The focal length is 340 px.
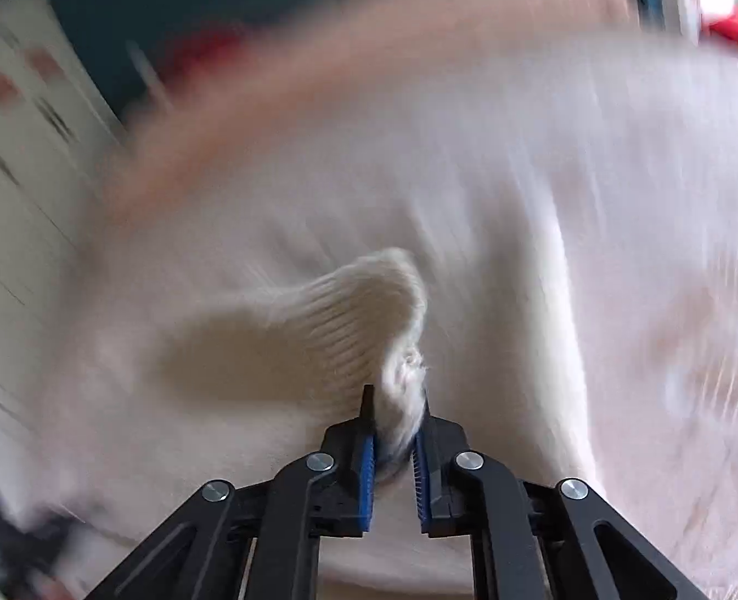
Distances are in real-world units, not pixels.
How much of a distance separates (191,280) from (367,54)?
1.845 feet

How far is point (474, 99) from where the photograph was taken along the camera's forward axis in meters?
0.354

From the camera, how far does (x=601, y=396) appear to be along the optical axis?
0.408ft

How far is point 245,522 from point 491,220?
0.218 m

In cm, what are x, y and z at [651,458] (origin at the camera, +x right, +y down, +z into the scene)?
(12.0, 6.8, 9.6)

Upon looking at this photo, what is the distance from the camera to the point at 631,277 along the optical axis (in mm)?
149

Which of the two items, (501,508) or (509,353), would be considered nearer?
(501,508)

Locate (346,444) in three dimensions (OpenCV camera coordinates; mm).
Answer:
(-6, 38, 85)

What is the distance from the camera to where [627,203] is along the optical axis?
0.582ft

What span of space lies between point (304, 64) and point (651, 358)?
2.390 ft

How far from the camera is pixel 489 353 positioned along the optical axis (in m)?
0.137

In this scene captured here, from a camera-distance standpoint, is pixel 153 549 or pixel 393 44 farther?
pixel 393 44

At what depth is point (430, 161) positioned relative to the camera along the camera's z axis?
0.964 ft

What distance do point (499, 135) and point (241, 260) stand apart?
280 millimetres

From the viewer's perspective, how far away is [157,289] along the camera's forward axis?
0.392m

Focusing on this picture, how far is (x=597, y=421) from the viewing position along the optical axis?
0.119m

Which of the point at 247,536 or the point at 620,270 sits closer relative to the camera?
the point at 247,536

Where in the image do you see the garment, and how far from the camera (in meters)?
(448, 162), 0.281 meters
